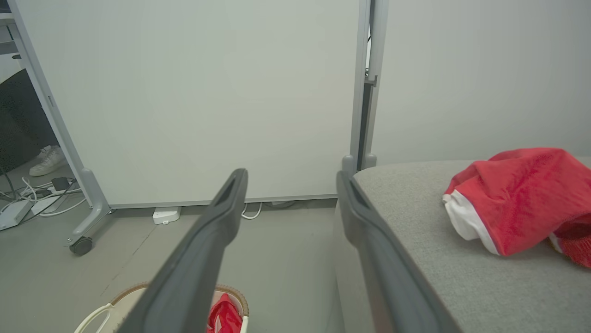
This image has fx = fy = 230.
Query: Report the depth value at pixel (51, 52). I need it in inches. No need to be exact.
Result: about 25 inches
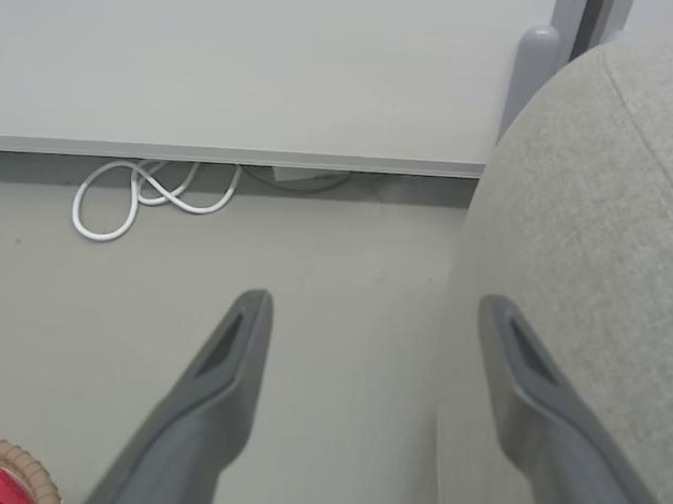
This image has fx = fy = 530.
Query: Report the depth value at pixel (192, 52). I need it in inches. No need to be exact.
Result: about 22 inches
